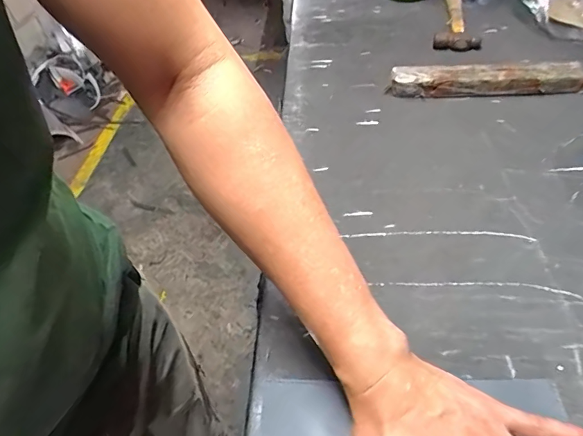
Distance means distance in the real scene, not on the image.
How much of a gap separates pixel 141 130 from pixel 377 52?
5.907 ft

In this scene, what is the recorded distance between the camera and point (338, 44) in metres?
0.734

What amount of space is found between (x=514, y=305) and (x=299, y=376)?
0.196 m

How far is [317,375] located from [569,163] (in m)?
0.387

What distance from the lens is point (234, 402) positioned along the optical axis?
1.195 metres

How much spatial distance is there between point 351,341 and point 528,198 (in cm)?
30.0

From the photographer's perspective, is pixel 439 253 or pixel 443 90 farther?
pixel 443 90

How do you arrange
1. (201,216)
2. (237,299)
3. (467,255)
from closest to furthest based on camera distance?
(467,255), (237,299), (201,216)

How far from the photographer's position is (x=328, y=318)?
0.277m

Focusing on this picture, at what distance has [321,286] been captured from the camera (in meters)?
0.277

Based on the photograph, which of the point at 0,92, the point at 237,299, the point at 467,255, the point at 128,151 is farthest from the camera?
the point at 128,151

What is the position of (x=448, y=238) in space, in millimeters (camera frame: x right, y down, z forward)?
(158, 21, 423)

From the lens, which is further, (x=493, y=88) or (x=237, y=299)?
(x=237, y=299)

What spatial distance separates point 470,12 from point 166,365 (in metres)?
0.891

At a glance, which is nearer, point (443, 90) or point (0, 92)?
point (0, 92)

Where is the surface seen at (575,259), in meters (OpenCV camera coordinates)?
(0.267, 0.039, 0.394)

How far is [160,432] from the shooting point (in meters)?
0.597

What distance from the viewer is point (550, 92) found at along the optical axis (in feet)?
1.925

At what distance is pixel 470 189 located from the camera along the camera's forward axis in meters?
0.470

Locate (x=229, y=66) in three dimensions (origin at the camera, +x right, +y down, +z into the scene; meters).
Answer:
(-0.040, -0.099, 0.278)

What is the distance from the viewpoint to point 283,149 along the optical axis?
0.290 metres

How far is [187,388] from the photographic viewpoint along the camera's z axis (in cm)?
58.7

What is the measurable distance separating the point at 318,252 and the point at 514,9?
2.372 feet
